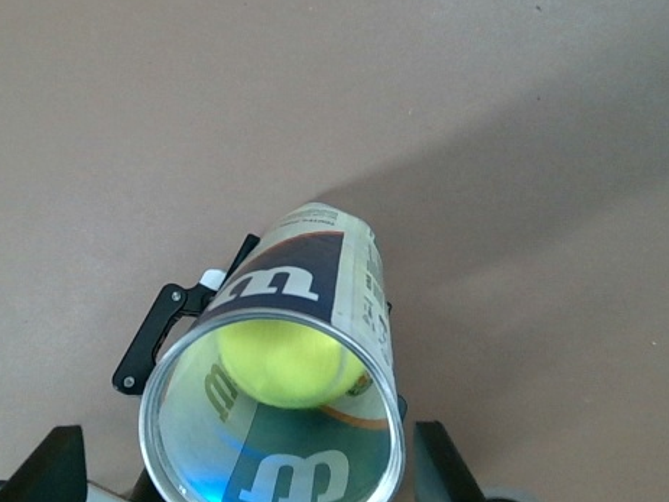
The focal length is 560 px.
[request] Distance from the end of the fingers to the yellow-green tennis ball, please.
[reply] Roughly 2 in
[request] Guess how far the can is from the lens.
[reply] Roughly 7 in
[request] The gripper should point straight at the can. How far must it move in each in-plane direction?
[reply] Right by 0 in / down by 1 in
